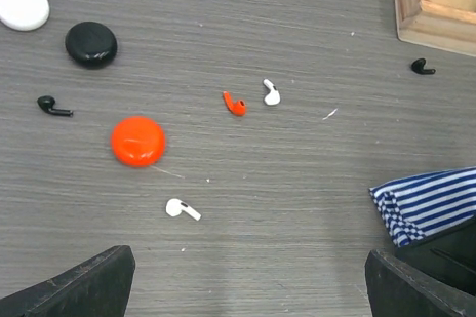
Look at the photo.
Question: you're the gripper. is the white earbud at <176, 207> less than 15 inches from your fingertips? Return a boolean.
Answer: true

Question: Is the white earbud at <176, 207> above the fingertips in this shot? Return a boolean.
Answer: True.

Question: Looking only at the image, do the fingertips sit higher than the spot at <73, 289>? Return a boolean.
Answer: True.

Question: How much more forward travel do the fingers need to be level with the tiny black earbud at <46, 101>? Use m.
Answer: Estimated 0.231 metres.

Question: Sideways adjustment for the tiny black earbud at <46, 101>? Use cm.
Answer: Best guess: 19.1 centimetres to the left.

